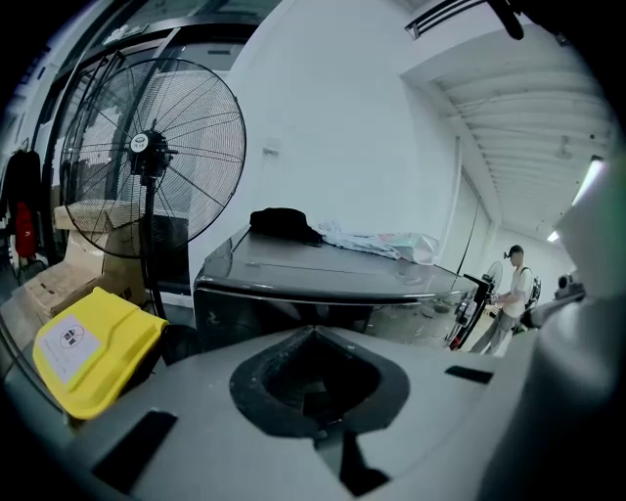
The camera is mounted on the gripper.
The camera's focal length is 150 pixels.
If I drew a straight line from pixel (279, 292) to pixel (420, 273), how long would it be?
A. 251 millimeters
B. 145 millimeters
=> A
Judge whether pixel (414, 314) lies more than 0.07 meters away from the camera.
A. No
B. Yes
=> B
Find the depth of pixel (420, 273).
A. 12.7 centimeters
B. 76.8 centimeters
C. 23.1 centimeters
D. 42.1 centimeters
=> C
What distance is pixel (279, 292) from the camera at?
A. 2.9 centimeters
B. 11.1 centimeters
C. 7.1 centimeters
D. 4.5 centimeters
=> B
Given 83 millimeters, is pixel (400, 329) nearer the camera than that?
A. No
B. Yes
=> A
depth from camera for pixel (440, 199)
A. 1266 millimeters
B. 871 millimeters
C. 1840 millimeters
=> A
